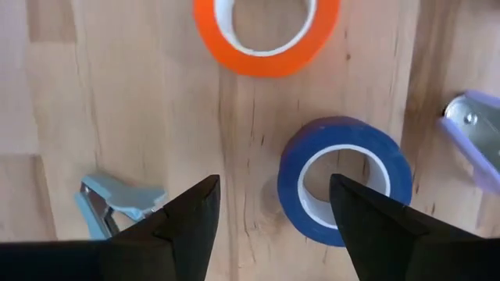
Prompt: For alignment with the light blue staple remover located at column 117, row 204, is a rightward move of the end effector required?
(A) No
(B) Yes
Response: A

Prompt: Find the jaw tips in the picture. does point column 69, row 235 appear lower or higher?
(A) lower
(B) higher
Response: A

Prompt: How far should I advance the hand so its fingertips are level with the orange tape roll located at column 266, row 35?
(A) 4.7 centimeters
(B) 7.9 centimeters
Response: A

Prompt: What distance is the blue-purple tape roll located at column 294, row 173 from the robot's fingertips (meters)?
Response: 0.013 meters.

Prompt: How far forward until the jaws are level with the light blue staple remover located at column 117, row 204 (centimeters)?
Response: 2.1 centimeters.

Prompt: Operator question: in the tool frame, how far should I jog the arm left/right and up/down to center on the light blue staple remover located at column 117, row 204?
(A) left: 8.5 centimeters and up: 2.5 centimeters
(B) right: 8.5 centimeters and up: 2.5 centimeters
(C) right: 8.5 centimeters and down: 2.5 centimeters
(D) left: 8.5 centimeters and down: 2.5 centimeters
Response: D

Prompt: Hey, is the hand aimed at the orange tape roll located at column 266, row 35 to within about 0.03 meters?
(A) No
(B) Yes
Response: A

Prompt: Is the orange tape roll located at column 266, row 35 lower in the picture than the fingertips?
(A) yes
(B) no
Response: B

